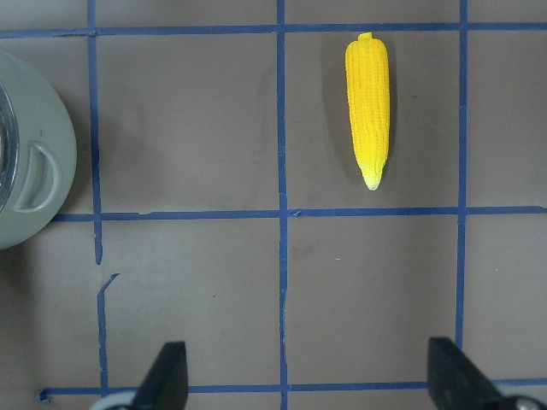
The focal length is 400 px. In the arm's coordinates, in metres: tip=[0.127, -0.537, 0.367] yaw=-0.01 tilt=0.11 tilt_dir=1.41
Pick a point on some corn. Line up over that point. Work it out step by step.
Corn: pixel (367, 72)
Going straight down, the gripper lands at: (282, 249)
Gap right in the picture ≈ 0.105 m
Gap up in the picture ≈ 0.216 m
Picture right, in the arm's axes = (cos(yaw), sin(yaw)) = (cos(-0.01), sin(-0.01)) = (1.000, -0.010)
Picture up, in the arm's axes = (-sin(yaw), cos(yaw)) = (0.010, 1.000)
Move = gap right × picture right + gap up × picture up = 0.105 × (1.000, -0.010) + 0.216 × (0.010, 1.000) = (0.107, 0.215) m
Target = tip + move = (0.127, -0.537) + (0.107, 0.215) = (0.234, -0.322) m
Length of the move = √(0.107² + 0.215²) = 0.240 m
Lined up before moving (within 0.02 m)? 0.240 ≥ 0.02, so no
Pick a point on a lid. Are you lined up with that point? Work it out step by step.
Lid: pixel (8, 124)
Going straight down, the gripper lands at: (282, 249)
Gap right in the picture ≈ -0.265 m
Gap up in the picture ≈ 0.143 m
Picture right, in the arm's axes = (cos(yaw), sin(yaw)) = (cos(-0.01), sin(-0.01)) = (1.000, -0.010)
Picture up, in the arm's axes = (-sin(yaw), cos(yaw)) = (0.010, 1.000)
Move = gap right × picture right + gap up × picture up = -0.265 × (1.000, -0.010) + 0.143 × (0.010, 1.000) = (-0.264, 0.146) m
Target = tip + move = (0.127, -0.537) + (-0.264, 0.146) = (-0.137, -0.391) m
Length of the move = √((-0.264)² + 0.146²) = 0.302 m
Lined up (within 0.02 m)? 0.302 ≥ 0.02, so no
